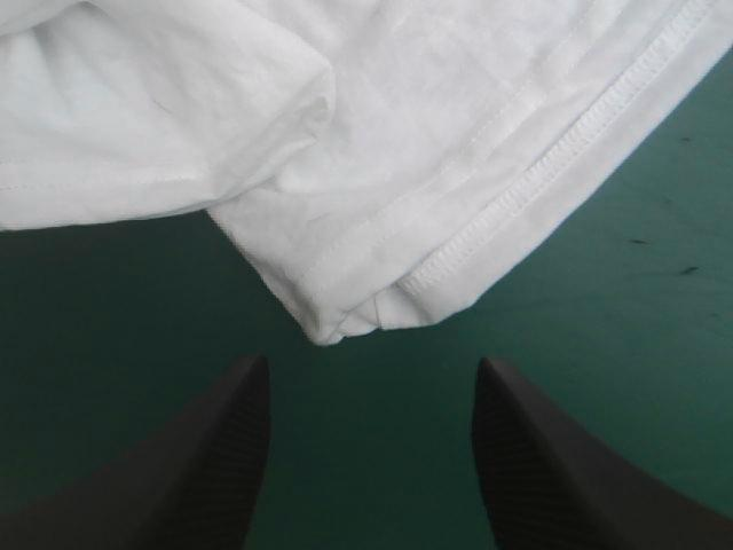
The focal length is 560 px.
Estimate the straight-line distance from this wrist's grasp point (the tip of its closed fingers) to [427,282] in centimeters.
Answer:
5.2

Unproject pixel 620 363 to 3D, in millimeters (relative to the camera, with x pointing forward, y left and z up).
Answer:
(188, -84, -38)

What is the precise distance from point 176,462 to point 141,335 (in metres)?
0.13

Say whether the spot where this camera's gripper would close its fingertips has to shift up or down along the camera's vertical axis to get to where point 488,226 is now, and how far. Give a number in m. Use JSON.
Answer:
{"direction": "up", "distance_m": 0.039}

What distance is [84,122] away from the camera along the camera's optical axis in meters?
0.17

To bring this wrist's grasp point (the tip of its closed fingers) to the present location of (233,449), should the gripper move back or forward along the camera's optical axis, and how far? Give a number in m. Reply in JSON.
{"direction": "back", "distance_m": 0.027}

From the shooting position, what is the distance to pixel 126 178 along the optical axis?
17.3cm

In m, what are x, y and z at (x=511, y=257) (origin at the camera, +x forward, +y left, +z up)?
(0.172, -0.044, -0.003)

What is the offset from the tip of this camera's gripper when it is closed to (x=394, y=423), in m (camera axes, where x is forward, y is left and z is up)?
(0.074, -0.009, -0.028)

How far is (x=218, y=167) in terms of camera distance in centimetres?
17.2

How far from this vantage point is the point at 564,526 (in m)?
0.07

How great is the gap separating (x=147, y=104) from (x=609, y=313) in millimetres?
159

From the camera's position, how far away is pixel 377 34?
163 mm

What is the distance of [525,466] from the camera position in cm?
8.9

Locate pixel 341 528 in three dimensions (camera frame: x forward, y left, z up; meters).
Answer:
(0.206, 0.008, -0.101)

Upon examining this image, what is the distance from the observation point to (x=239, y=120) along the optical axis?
0.17m

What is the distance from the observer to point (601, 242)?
180 millimetres

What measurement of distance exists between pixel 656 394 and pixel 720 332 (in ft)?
0.09

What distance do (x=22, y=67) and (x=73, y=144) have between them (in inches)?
1.03

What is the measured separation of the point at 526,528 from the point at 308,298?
99 millimetres

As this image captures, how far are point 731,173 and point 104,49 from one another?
191 millimetres

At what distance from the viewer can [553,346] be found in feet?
0.62
